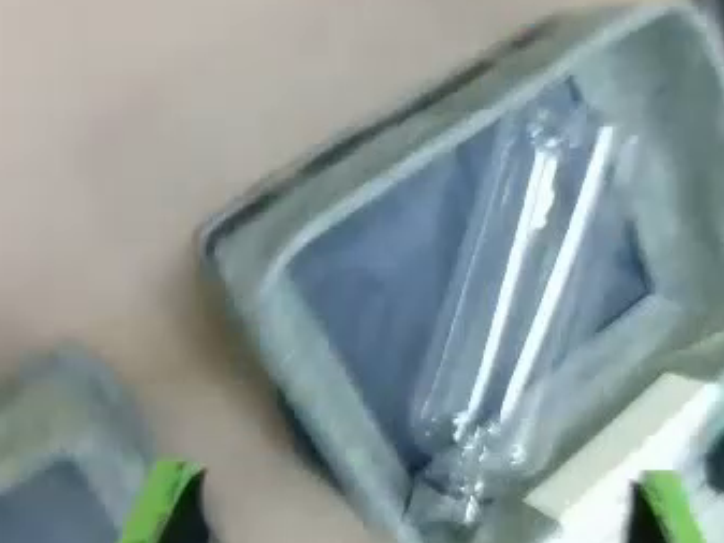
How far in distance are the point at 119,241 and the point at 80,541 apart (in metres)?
0.161

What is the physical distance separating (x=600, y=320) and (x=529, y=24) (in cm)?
19.3

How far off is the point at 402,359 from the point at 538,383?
0.097 m

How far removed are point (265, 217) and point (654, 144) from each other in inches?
9.99

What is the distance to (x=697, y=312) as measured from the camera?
0.497m

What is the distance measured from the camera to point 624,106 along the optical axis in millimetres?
457

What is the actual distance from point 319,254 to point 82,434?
0.573 ft

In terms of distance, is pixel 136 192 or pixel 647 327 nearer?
pixel 136 192

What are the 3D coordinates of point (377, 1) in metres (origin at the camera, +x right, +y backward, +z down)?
(0.008, -0.415, -0.150)

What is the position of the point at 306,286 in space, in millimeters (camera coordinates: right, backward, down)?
(-29, -408, 8)

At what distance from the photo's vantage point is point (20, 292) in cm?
36.3

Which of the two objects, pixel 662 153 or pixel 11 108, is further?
pixel 662 153

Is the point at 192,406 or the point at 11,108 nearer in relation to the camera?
the point at 11,108

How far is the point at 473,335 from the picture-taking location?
0.451 m

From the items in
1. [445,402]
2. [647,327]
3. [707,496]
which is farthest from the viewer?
[707,496]

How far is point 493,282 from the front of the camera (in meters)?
0.452

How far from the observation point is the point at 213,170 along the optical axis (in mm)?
393

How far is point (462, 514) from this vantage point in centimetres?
44.3

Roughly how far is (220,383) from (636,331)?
10.84 inches

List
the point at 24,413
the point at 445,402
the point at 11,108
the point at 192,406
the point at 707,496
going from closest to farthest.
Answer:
1. the point at 24,413
2. the point at 11,108
3. the point at 192,406
4. the point at 445,402
5. the point at 707,496

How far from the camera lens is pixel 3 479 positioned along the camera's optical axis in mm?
254

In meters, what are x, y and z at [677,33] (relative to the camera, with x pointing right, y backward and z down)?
(0.172, -0.389, -0.131)

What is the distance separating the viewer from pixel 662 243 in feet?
1.611
